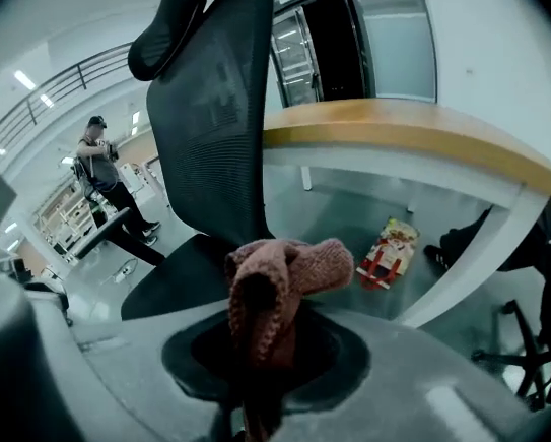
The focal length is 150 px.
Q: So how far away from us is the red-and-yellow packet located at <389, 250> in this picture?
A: about 26 inches
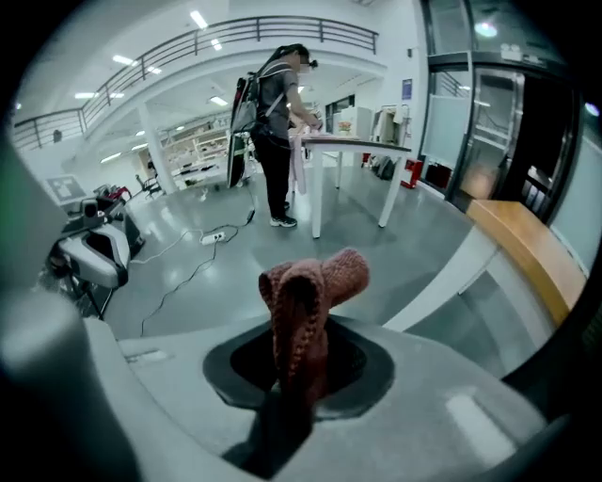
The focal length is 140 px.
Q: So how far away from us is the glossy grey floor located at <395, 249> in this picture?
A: about 42 inches
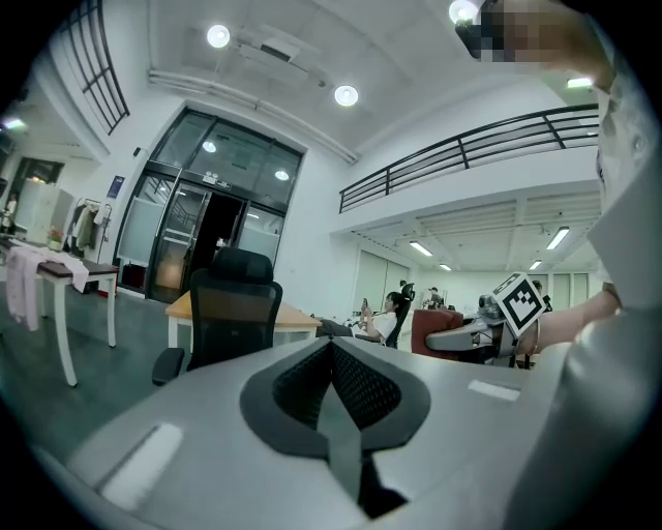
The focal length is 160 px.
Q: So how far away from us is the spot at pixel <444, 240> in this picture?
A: about 140 inches
